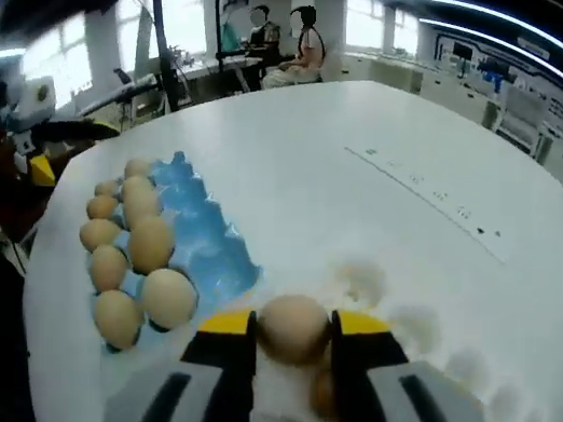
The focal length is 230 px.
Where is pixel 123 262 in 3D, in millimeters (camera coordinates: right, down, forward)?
(-123, 40, 141)

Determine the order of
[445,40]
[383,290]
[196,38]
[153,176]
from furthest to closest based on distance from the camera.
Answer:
[445,40]
[196,38]
[153,176]
[383,290]

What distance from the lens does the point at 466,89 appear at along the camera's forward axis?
4.483ft

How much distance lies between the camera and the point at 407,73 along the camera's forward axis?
2568 millimetres

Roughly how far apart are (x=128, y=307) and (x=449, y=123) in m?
0.73

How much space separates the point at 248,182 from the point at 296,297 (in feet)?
0.60

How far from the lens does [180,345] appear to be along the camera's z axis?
0.358 ft

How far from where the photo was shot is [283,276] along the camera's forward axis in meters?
0.14

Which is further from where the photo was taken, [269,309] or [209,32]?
[209,32]

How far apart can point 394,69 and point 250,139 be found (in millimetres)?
3227

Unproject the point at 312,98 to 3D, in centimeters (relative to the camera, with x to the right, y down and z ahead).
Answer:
(8.1, -30.5, 56.0)

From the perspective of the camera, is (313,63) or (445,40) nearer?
(313,63)

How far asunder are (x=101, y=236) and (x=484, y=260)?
1.229ft

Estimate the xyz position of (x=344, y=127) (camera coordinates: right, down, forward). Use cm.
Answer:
(11.8, -15.8, 39.8)

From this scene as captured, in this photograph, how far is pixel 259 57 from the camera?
192.6cm

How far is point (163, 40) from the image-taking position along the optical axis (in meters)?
0.53

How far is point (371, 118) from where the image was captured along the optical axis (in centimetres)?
44.4

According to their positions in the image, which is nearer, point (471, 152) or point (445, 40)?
point (471, 152)

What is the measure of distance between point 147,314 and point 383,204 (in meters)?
0.25

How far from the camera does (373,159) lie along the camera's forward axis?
30.9 centimetres

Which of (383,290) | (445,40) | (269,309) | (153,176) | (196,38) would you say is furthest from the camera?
(445,40)

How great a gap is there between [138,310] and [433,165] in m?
0.40

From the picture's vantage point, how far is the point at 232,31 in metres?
1.26
